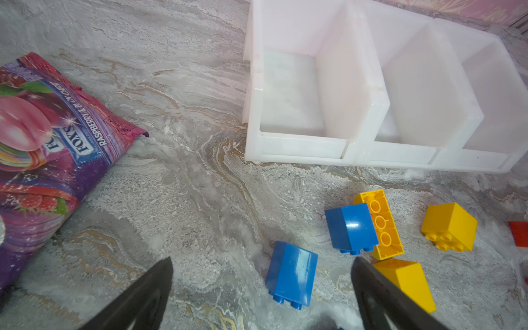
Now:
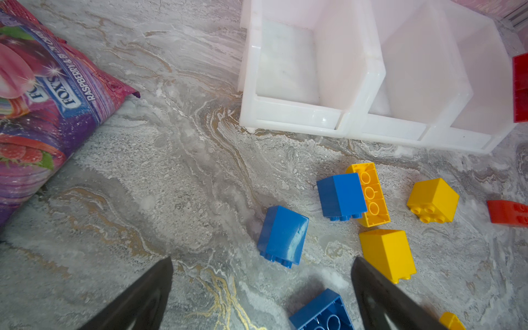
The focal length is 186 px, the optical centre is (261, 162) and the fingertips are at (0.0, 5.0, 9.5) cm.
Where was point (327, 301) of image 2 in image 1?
out of view
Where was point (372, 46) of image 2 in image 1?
[374, 76]
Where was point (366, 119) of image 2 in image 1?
[372, 147]
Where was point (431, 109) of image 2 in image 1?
[441, 132]
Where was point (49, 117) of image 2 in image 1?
[64, 165]
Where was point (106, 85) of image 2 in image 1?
[117, 129]
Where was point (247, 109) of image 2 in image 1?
[252, 144]
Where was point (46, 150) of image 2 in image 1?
[61, 197]
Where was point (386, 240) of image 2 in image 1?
[400, 275]
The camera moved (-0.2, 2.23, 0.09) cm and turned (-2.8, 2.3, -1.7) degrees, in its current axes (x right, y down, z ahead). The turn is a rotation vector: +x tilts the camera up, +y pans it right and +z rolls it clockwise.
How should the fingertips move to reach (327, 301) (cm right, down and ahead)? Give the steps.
Match in image 1: out of view, so can't triangulate
Depth ≈ 16.9 cm
Right of the camera ≈ 6.0 cm
Down from the camera ≈ 11.9 cm
From the fingertips = (right, down, depth) - fingertips = (6.0, 11.9, 16.9) - (0.0, 5.0, 9.5) = (6.0, 6.9, 7.4) cm
Between the fingers? no
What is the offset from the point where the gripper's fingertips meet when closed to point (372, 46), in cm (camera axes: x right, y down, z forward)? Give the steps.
Match in image 1: (374, 76)
Lens distortion: small
Corrected for the turn = (374, 76) rotated by (2.8, -2.3, 1.7) degrees = (369, 70)
Disparity in y = 70 - 46 = 24 px
Pixels from centre = 70 - 162 = -92 px
Depth = (focal length * move down - pixels from centre * move ahead) / disparity = (186 * 2.23 - (-92) * 0.09) / 24 = (414.78 - (-8.28)) / 24 = 423.06 / 24 = 17.6 cm
Right of the camera ≈ 10.5 cm
Down from the camera ≈ -10.3 cm
From the fingertips = (right, down, depth) - fingertips = (10.5, -10.3, 17.6) - (0.0, 5.0, 9.5) = (10.5, -15.3, 8.1) cm
Between the fingers? no
